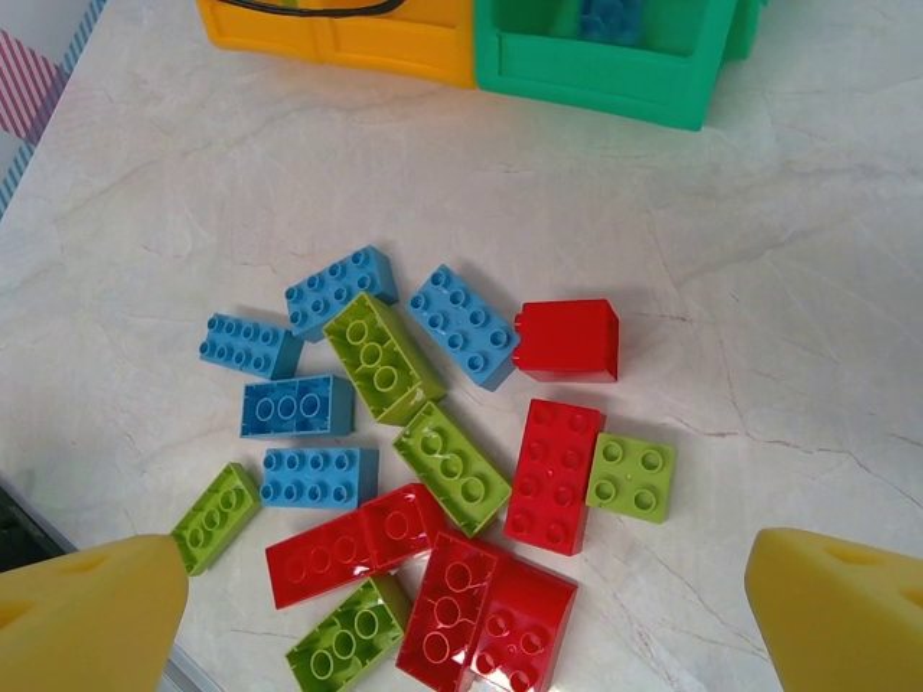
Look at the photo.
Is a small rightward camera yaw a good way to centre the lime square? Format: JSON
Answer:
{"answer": "yes"}
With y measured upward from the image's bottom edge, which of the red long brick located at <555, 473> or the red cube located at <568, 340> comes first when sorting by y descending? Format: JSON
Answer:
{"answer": "the red cube"}
